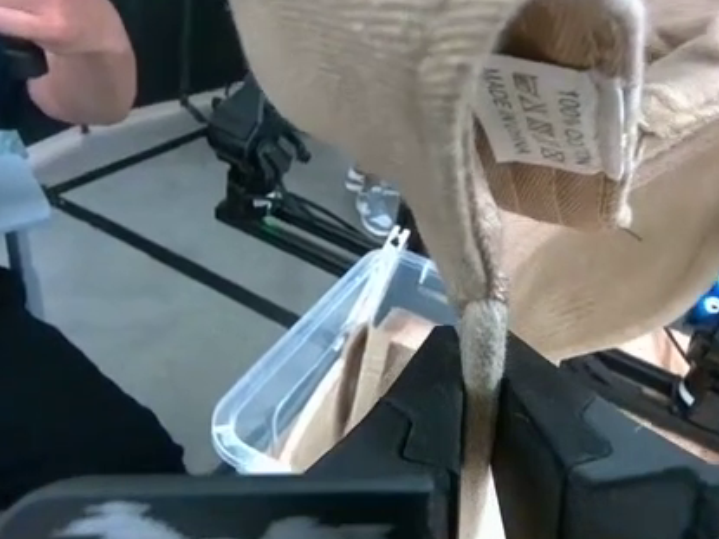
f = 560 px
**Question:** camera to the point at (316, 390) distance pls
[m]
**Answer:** About 0.462 m.

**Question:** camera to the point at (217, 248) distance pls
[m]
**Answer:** About 2.136 m.

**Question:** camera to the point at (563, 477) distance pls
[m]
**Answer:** About 0.059 m.

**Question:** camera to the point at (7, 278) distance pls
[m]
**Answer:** About 0.913 m.

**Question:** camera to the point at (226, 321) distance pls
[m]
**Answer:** About 1.842 m.

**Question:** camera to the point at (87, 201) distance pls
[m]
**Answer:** About 2.271 m.

